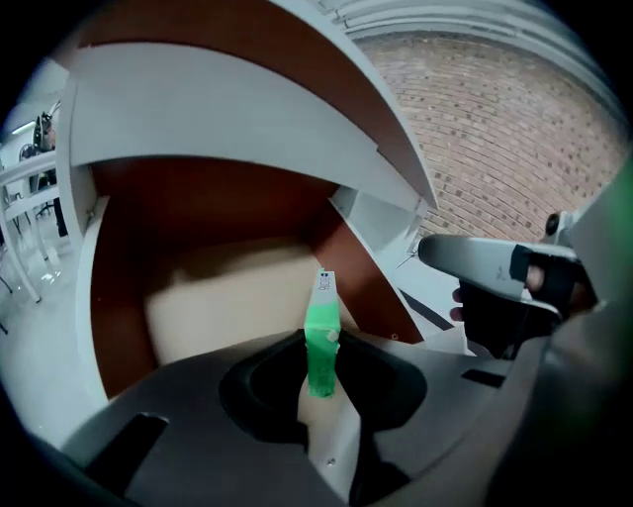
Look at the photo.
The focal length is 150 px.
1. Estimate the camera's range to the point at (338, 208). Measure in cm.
24.8 cm
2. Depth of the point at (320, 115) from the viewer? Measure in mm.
112 mm
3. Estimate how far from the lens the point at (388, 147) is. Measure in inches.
6.9 in
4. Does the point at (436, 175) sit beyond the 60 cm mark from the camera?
yes
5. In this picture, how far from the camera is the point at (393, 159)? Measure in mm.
225 mm
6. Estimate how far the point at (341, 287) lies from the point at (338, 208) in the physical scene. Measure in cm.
14.1 cm
